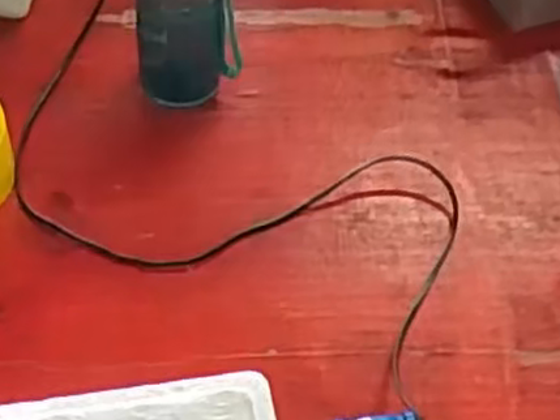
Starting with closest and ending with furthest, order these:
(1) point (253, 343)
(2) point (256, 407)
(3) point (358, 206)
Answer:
(2) point (256, 407)
(1) point (253, 343)
(3) point (358, 206)

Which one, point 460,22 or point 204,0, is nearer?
point 204,0

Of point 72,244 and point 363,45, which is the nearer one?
point 72,244

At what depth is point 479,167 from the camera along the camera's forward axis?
760 millimetres

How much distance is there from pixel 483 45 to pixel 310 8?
0.535ft

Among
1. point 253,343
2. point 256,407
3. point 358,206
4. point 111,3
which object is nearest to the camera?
point 256,407

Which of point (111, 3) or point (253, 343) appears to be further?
point (111, 3)

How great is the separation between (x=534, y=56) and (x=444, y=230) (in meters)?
0.21

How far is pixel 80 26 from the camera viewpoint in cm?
80.1

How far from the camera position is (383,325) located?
67.0cm

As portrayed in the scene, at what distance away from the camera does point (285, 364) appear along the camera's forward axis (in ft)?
2.14

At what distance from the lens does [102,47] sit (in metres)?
0.79

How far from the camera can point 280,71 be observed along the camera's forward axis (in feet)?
2.63

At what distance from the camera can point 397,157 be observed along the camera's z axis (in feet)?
2.49

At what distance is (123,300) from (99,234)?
58mm

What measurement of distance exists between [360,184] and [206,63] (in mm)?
160

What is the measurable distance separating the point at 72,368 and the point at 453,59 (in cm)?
43.9

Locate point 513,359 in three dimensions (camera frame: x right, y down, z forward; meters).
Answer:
(0.169, 0.109, 0.664)

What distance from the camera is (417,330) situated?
674 mm

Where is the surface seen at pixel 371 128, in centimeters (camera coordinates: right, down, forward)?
(7.7, -6.9, 77.4)

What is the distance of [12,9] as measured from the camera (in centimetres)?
80.1

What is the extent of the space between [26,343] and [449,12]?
498 mm

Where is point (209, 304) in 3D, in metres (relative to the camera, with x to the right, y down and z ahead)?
(-0.053, 0.072, 0.676)
